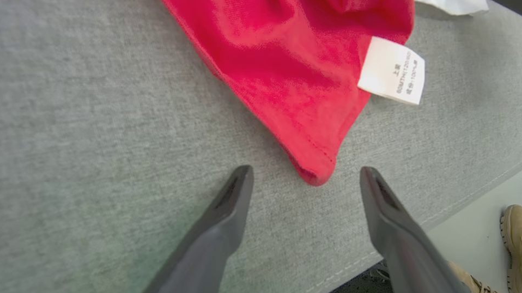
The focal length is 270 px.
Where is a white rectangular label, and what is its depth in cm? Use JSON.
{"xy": [393, 71], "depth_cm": 13.2}
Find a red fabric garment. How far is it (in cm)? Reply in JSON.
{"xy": [287, 49], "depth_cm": 10.6}
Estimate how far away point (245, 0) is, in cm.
10.0
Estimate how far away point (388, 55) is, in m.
0.131
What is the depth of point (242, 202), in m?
0.087
